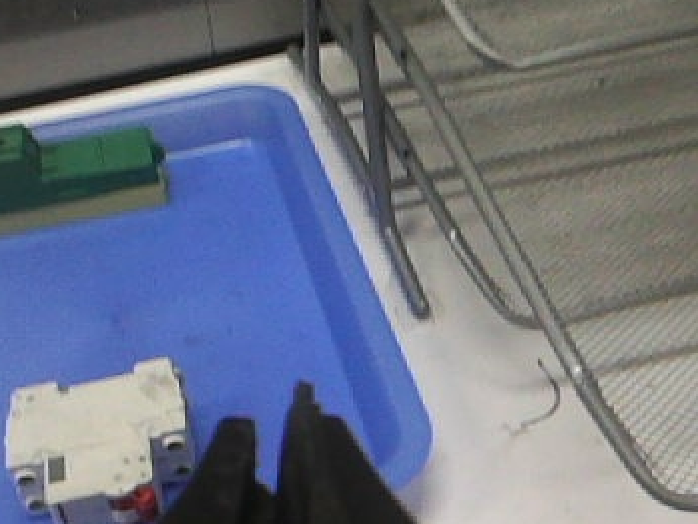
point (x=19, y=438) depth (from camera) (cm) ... 41.1
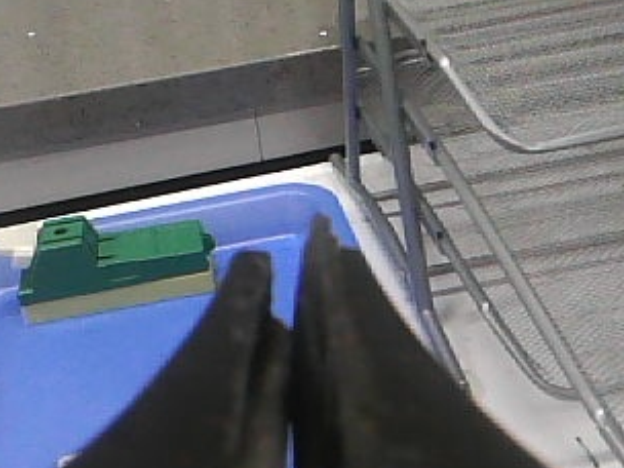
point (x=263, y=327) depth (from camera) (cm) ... 10.8
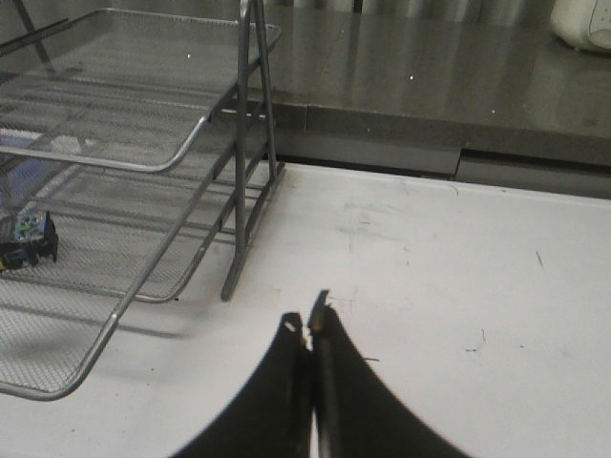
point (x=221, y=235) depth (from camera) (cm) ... 55.9
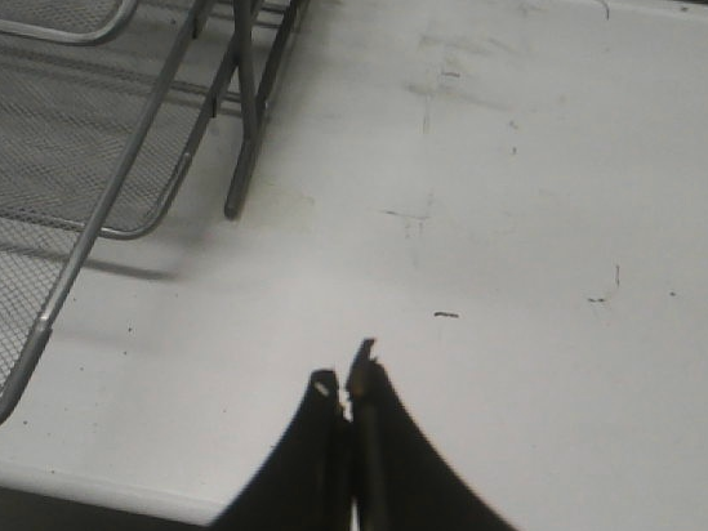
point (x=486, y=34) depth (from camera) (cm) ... 52.5
